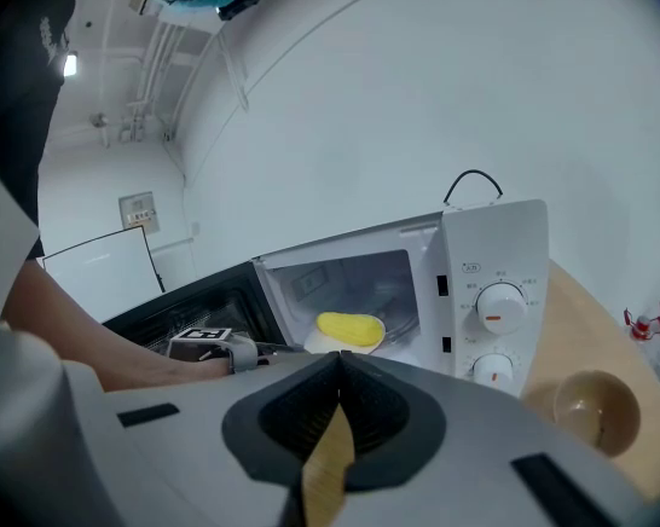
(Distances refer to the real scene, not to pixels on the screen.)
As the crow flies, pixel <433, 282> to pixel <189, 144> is 2.504 meters.
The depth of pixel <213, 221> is 1.521 meters.
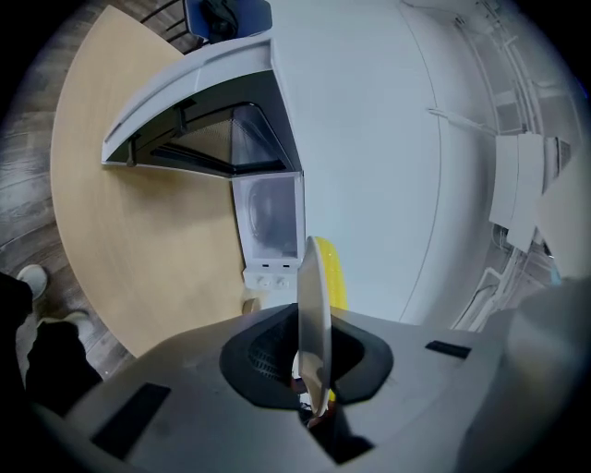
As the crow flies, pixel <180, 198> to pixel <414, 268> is 1.538 meters.
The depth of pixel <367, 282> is 1.083 meters.
